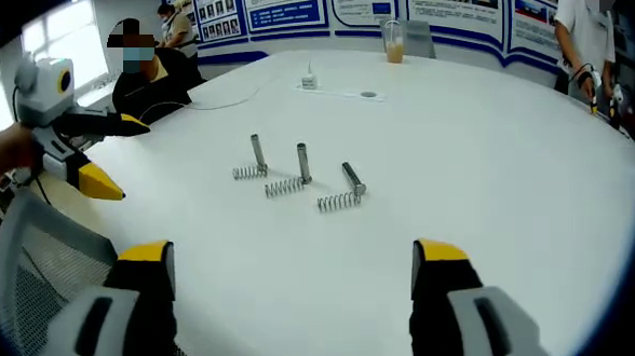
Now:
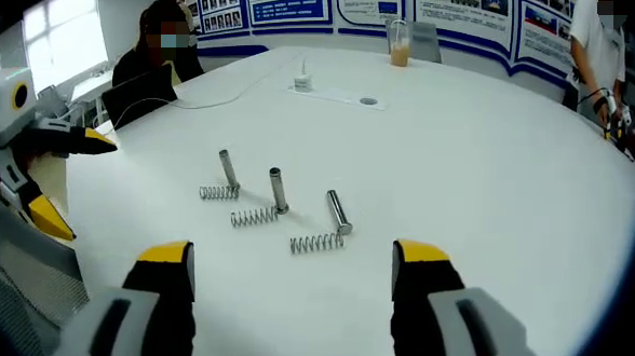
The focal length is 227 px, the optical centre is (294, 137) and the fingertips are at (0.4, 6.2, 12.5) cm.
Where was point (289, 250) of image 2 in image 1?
[317, 208]
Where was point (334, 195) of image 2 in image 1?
[348, 166]
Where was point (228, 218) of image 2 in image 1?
[261, 190]
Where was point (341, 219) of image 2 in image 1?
[356, 183]
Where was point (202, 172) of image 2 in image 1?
[230, 158]
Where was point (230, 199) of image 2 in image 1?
[260, 176]
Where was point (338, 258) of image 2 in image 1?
[357, 214]
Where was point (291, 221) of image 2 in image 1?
[314, 189]
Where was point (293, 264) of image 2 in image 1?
[318, 222]
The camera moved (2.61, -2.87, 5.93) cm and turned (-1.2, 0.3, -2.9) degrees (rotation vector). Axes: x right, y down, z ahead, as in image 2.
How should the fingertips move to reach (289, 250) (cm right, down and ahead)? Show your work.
Same point in image 1: (317, 208)
Lens distortion: too large to triangulate
Estimated depth ≈ 20.4 cm
Right of the camera ≈ -0.5 cm
Down from the camera ≈ 11.2 cm
Offset = (right, down, depth) − fingertips = (-0.5, 11.2, 20.4) − (0.4, 6.2, 12.5) = (-0.9, 5.0, 7.9) cm
Between the fingers? no
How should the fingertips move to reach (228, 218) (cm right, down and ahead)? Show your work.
Same point in image 1: (261, 190)
Lens distortion: too large to triangulate
Estimated depth ≈ 24.4 cm
Right of the camera ≈ -7.7 cm
Down from the camera ≈ 9.4 cm
Offset = (right, down, depth) − fingertips = (-7.7, 9.4, 24.4) − (0.4, 6.2, 12.5) = (-8.1, 3.2, 11.9) cm
Between the fingers? no
